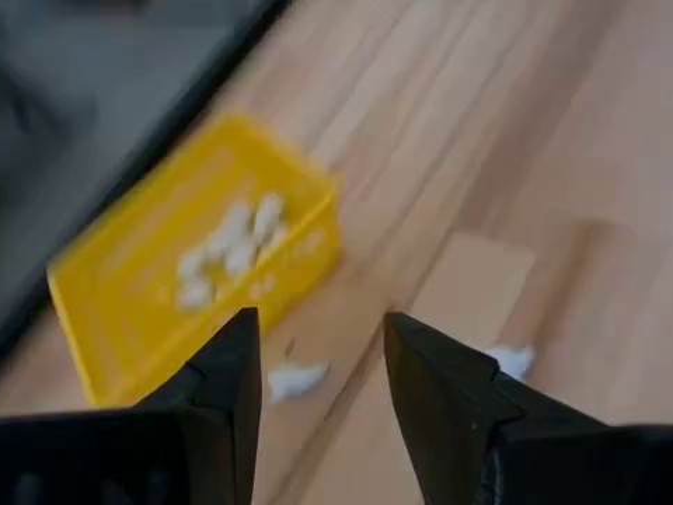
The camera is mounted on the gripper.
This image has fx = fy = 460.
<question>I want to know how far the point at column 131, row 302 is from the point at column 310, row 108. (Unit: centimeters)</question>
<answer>18.8</answer>
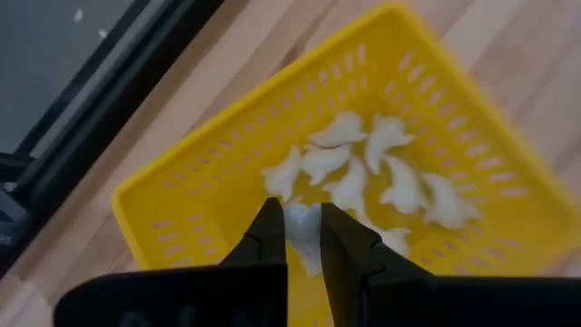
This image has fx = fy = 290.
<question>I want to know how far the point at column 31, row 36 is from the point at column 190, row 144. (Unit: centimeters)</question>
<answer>157.9</answer>
